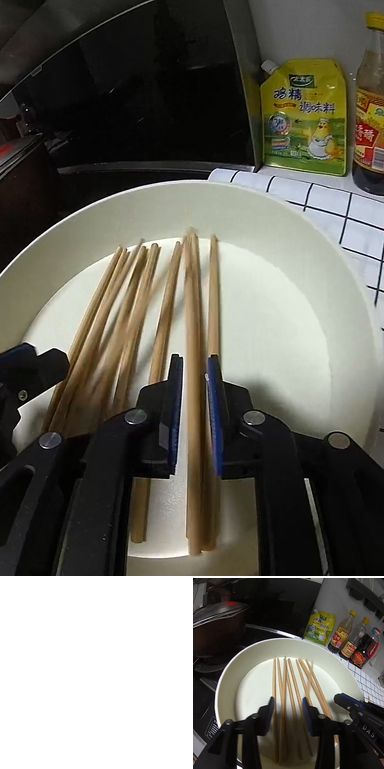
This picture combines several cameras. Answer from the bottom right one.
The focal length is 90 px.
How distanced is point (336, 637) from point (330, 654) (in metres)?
0.21

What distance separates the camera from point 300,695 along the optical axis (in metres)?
0.19

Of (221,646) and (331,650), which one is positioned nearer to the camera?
(221,646)

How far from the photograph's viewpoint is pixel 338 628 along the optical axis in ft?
1.10

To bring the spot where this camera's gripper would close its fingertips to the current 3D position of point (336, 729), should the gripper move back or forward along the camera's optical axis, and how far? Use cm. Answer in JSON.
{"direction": "back", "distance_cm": 6.8}

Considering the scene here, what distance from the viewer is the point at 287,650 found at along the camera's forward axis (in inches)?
9.51

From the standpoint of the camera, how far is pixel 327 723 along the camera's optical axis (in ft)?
0.21

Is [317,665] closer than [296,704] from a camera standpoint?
No

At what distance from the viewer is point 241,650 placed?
20.7 centimetres

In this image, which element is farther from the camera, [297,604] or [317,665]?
[297,604]

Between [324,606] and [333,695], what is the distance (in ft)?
1.35

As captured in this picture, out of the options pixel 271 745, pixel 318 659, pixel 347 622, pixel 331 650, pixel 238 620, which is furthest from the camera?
pixel 331 650

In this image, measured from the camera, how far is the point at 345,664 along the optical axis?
1.122ft

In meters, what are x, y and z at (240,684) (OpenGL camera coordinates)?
(-0.101, -0.023, -0.171)

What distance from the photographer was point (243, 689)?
0.17 metres

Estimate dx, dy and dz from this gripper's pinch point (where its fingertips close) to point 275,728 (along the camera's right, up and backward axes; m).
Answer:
(-0.022, -0.056, -0.005)

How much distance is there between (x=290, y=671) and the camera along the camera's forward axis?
0.740 feet

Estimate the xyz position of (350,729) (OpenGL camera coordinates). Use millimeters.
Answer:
(56, -49, -54)

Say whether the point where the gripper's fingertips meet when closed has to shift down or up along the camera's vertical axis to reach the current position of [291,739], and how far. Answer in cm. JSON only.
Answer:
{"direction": "down", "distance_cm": 7.5}

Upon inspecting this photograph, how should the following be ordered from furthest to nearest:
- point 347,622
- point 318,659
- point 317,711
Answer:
point 347,622
point 318,659
point 317,711

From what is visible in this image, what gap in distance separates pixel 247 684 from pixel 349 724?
186 mm

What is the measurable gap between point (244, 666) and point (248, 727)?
143mm

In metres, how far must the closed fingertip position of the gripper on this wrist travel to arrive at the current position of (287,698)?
0.05

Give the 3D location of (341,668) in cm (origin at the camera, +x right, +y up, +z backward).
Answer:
(14.5, 1.4, -21.7)

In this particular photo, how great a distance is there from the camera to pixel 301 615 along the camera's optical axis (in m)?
0.33

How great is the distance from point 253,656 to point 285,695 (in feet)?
0.36

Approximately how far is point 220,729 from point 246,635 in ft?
0.81
